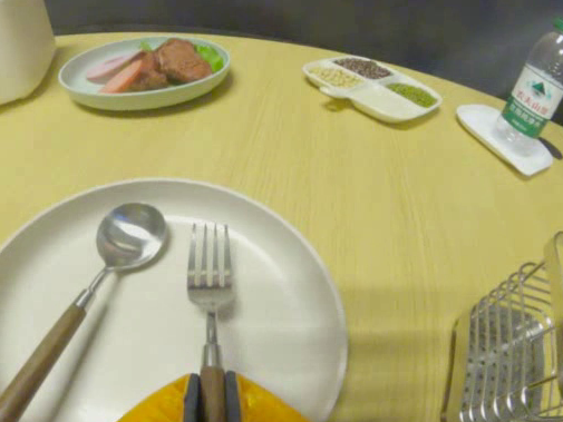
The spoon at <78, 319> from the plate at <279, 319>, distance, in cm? 11.3
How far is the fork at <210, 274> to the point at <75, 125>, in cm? 26.7
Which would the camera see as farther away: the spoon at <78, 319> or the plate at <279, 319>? plate
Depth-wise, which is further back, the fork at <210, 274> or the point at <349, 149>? point at <349, 149>
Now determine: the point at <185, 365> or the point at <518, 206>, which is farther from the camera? point at <518, 206>
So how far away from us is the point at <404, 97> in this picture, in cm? 44.8
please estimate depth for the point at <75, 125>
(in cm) 33.8
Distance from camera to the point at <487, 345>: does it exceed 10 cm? Yes
